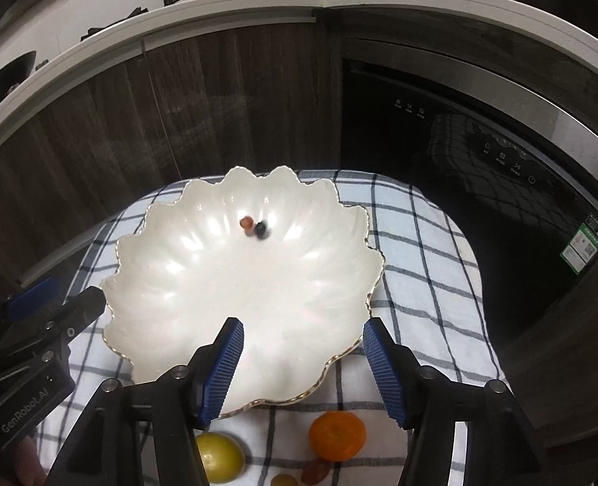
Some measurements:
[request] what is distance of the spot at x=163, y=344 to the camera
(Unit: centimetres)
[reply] 21.6
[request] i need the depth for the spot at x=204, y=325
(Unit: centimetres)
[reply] 24.4
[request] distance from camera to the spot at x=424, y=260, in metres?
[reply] 0.284
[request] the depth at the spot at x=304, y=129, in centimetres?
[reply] 59.1
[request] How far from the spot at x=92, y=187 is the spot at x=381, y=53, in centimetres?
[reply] 63.3
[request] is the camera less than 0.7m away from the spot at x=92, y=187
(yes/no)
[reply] Yes
